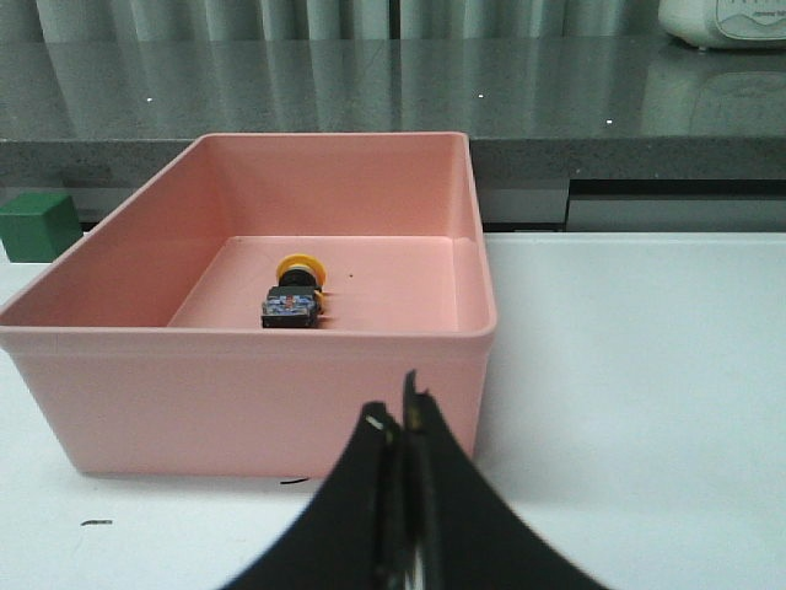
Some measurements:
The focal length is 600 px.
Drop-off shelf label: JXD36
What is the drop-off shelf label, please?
JXD36
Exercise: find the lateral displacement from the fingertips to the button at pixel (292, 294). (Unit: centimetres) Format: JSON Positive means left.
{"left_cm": 7.4}
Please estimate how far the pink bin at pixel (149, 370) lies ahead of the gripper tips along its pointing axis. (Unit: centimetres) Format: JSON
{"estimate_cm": 15.5}
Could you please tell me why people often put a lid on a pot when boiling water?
A lid keeps the heat in, so the water boils sooner.
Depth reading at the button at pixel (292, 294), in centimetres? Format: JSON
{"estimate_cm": 43.3}
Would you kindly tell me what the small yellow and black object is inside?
The pink bin.
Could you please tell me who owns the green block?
Sorry, the photo can't tell me that.
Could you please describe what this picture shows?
A robot's dark gripper points towards an open container on a white table, with a small yellow and black part inside it and a green block off to the left.
